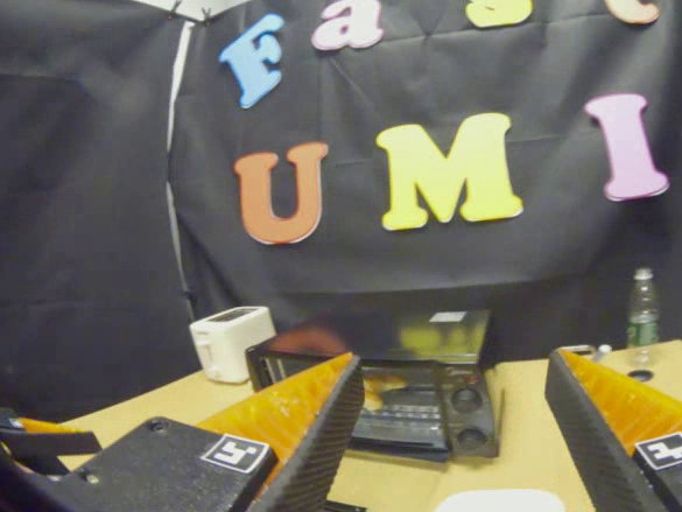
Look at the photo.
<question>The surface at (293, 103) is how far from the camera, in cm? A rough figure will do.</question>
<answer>111</answer>
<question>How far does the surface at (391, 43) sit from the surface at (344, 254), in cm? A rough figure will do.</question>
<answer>73</answer>
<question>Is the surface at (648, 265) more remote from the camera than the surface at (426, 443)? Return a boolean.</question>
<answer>True</answer>
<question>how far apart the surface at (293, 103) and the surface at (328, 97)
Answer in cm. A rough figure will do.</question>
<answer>13</answer>
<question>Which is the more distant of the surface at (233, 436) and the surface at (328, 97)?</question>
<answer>surface at (328, 97)</answer>
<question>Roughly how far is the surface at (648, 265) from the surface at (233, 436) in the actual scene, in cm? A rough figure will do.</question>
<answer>92</answer>
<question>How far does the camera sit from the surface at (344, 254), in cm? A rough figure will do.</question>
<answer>102</answer>
